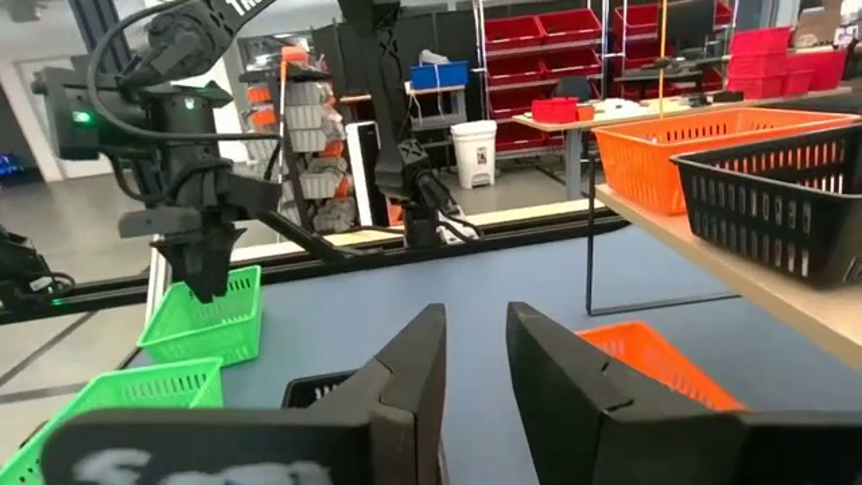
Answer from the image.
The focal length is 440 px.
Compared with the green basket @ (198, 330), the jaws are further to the right in the image.
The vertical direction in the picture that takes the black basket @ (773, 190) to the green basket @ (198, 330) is down.
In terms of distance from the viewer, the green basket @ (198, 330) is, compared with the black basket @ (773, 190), farther.
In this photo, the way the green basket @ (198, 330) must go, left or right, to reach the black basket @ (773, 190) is right.
